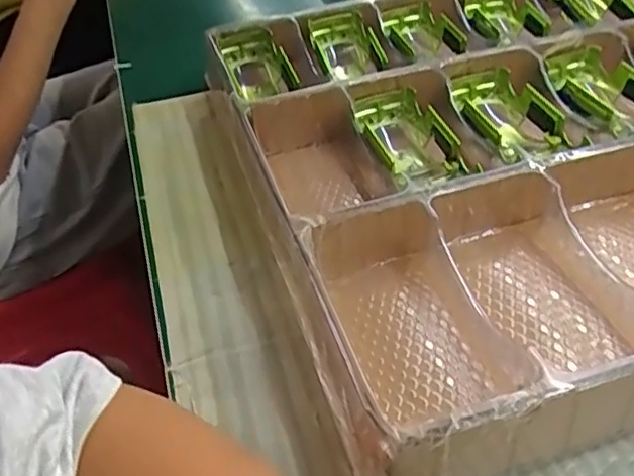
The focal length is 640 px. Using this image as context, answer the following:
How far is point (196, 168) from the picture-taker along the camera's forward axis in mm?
496

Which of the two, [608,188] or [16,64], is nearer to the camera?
[608,188]

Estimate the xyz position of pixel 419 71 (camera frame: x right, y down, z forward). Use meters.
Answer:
(0.079, -0.129, 0.492)

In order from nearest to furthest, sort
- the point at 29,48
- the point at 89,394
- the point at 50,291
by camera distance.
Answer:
the point at 89,394 < the point at 29,48 < the point at 50,291

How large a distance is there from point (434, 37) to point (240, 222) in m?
0.282

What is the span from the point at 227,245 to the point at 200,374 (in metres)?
0.107

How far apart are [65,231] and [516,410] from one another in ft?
2.110

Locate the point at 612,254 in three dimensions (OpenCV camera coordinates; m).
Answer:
(0.181, 0.010, 0.390)

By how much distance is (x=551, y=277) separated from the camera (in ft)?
1.258

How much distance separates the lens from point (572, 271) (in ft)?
1.265

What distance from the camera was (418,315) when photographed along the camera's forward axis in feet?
1.208

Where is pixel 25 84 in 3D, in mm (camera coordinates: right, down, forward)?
(-335, -177, 732)

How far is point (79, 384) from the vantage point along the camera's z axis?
271mm

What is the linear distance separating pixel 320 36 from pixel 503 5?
0.187 metres

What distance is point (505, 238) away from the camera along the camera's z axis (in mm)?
407

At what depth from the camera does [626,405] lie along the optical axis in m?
0.298

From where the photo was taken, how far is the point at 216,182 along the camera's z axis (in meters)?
0.488

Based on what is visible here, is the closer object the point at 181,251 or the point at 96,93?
the point at 181,251

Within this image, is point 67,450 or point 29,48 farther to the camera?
point 29,48

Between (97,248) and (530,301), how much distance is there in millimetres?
611

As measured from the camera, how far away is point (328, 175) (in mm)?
491

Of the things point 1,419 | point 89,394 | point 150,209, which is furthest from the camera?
point 150,209

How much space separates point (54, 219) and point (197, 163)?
335 mm
